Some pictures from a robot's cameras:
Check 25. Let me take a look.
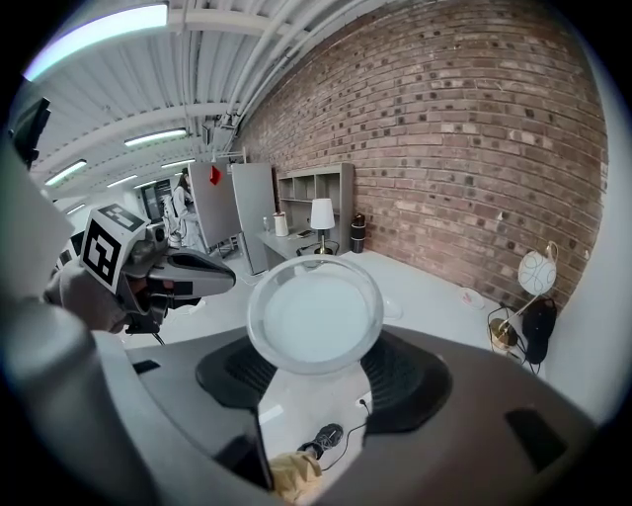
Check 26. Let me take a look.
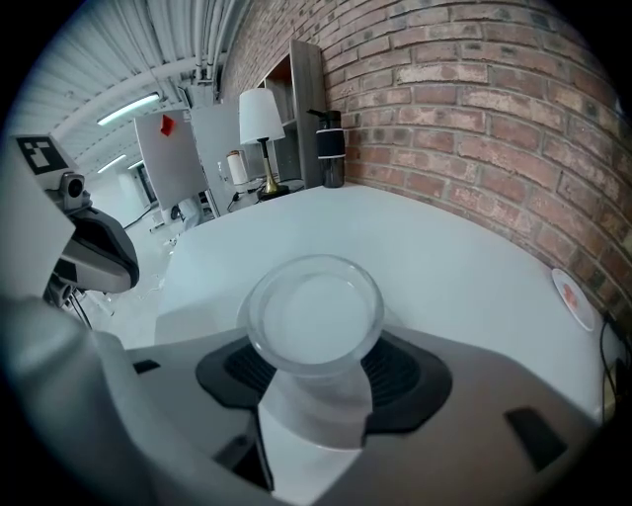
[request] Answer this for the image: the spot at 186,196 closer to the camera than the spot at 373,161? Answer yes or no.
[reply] no
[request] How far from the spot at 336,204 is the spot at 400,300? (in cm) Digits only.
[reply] 28.9
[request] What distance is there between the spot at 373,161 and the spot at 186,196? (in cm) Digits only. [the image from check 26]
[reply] 154.1
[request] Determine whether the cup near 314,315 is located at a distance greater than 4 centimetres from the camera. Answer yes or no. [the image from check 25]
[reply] yes
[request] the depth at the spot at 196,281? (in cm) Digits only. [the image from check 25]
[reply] 14.2
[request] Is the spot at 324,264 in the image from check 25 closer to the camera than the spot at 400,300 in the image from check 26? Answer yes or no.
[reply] yes
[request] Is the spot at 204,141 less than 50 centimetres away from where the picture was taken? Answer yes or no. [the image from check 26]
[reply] no
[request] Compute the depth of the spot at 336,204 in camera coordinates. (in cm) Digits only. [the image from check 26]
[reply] 37.1
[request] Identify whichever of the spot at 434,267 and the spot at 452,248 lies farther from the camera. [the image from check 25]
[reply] spot at 434,267
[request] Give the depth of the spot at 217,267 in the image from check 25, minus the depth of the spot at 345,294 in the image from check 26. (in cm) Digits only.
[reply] 11.2
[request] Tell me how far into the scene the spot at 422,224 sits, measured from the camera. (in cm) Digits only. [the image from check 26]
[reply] 26.9
